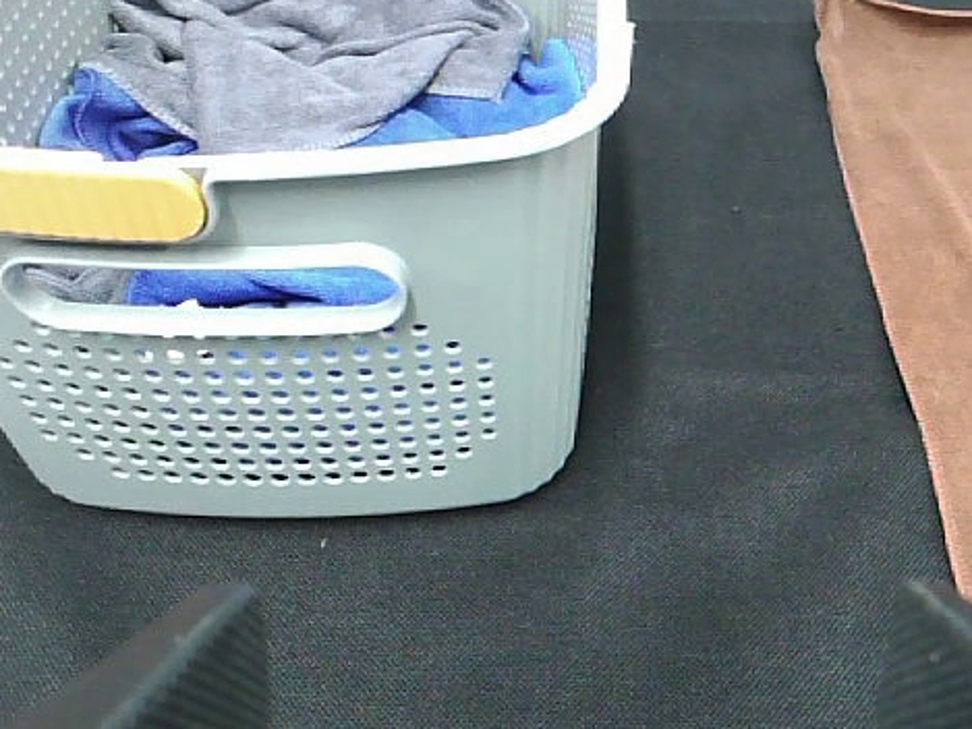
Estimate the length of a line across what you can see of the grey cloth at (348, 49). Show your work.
Physical size ≈ 22.5 cm
Edge pixels: (83, 62), (524, 42)
Size in the image = sqrt((524 - 83)^2 + (62 - 42)^2) = 441 px
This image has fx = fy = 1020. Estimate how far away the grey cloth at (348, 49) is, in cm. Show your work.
Depth = focal length * physical size / size in the image = 1020 * 22.5 / 441 = 52.0 cm
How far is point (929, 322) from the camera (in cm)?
51.3
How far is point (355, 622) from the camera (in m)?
0.399
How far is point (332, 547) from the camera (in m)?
0.421
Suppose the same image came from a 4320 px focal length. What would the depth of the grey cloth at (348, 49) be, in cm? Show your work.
Depth = focal length * physical size / size in the image = 4320 * 22.5 / 441 = 220.4 cm
